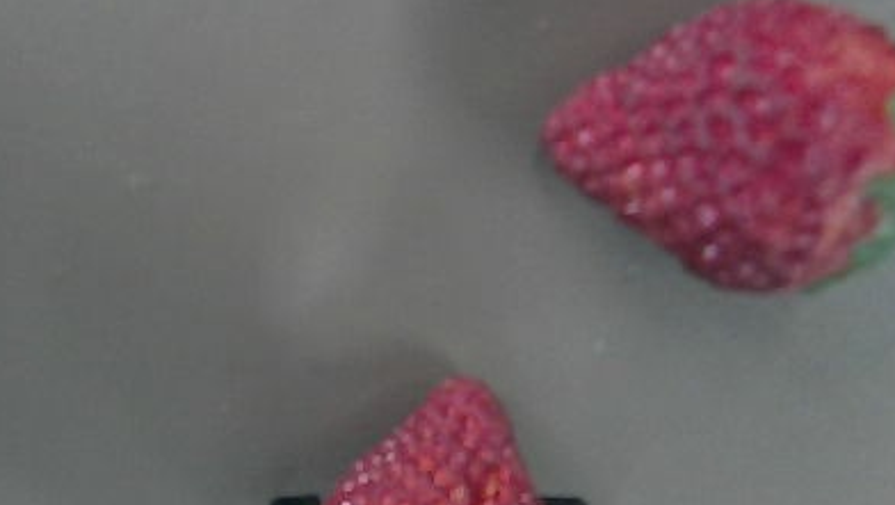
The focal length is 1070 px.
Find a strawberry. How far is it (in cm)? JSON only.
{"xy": [759, 140], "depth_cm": 10.4}
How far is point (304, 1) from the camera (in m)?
0.12
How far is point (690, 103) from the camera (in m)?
0.11
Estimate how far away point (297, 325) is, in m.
0.14
